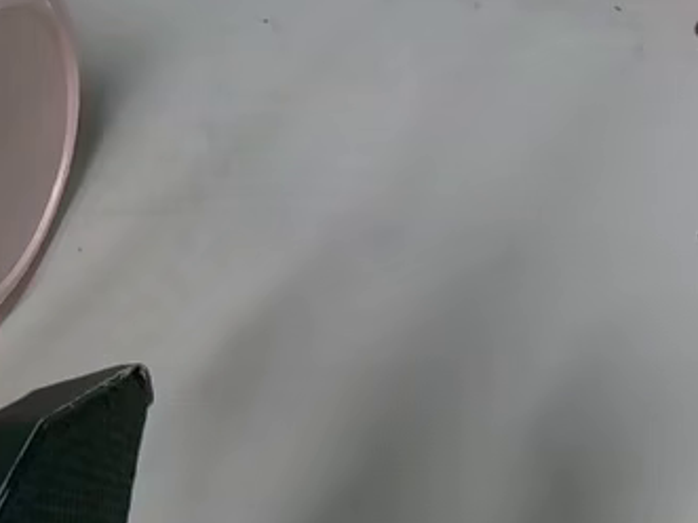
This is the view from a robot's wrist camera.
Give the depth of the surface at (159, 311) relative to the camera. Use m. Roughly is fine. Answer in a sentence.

The surface at (159, 311) lies at roughly 0.19 meters from the camera.

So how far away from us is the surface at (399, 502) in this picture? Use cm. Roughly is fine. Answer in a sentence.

The estimated depth of the surface at (399, 502) from the camera is 17 centimeters.

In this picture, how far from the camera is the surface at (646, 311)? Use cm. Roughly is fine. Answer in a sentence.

The surface at (646, 311) appears at a camera distance of 19 centimeters.

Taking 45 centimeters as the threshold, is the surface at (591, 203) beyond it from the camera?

No

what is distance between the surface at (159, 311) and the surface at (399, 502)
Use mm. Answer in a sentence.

The distance of the surface at (159, 311) from the surface at (399, 502) is about 69 millimeters.

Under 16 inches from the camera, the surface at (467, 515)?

Yes

